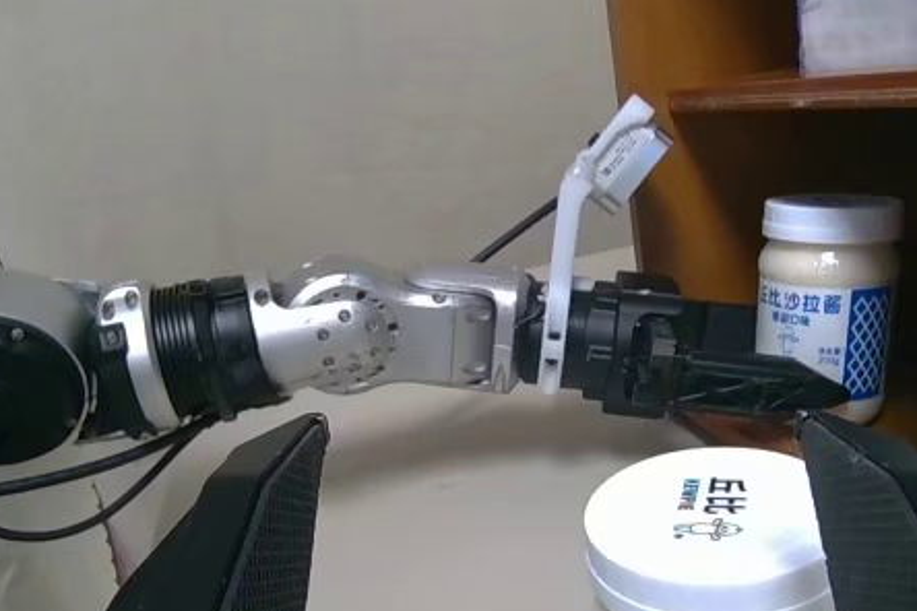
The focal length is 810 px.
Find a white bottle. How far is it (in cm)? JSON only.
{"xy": [827, 259], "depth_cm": 29.7}
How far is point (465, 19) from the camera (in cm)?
86.1
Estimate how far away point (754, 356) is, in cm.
32.6
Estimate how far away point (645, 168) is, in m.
0.331
